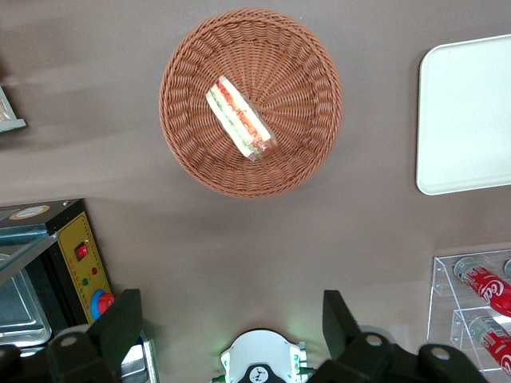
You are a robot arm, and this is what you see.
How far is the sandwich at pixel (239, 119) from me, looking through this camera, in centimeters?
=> About 46.2 centimeters.
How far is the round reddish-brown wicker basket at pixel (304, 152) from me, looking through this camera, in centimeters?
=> About 54.7 centimeters.
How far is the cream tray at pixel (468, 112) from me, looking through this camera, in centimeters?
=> About 55.0 centimeters.
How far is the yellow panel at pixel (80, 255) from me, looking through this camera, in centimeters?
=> About 56.4 centimeters.
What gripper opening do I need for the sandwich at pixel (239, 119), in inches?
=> About 2.0 inches.
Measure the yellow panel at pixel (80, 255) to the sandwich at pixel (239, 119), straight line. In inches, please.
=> About 15.2 inches.
